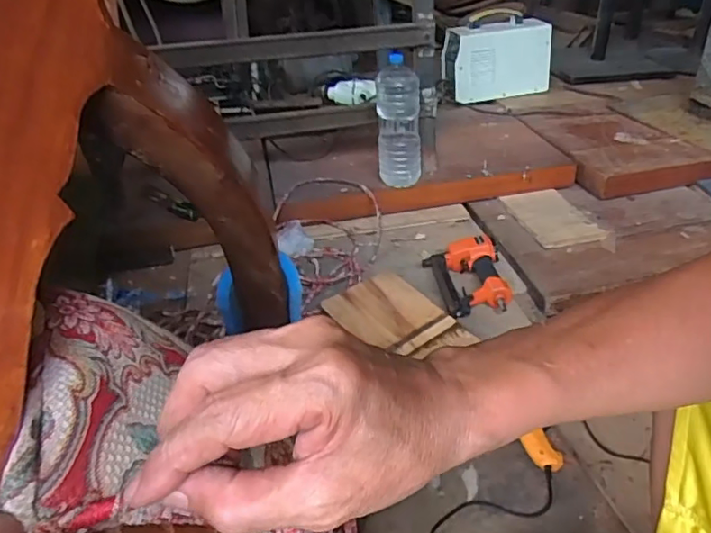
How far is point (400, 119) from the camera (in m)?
1.29
